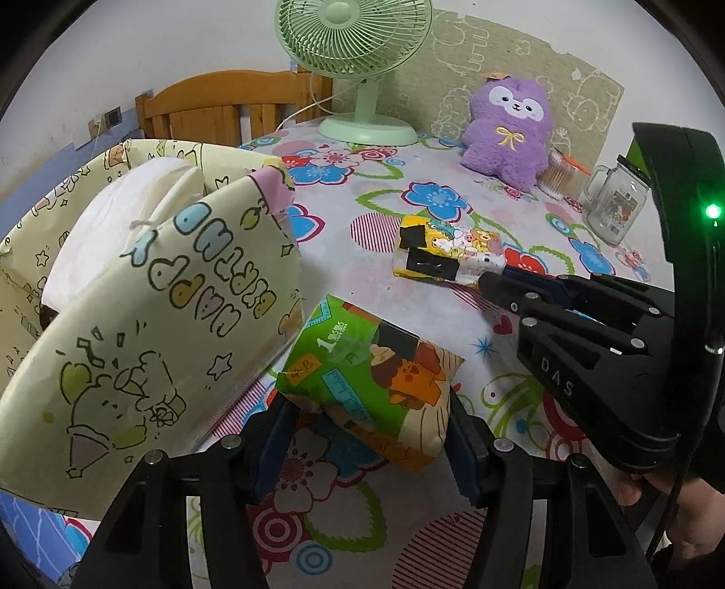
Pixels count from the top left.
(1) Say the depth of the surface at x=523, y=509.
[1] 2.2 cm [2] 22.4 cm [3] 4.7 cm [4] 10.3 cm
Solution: [3] 4.7 cm
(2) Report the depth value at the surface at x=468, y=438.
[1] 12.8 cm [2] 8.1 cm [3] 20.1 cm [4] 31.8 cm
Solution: [2] 8.1 cm
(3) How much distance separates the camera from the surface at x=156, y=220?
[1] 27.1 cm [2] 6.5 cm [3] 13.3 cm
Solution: [2] 6.5 cm
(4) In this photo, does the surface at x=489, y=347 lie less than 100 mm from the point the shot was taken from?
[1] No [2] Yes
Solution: [1] No
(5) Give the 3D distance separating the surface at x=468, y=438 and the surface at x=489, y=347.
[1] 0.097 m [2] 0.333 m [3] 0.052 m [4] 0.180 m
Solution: [1] 0.097 m
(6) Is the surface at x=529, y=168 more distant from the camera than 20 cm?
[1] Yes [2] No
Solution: [1] Yes
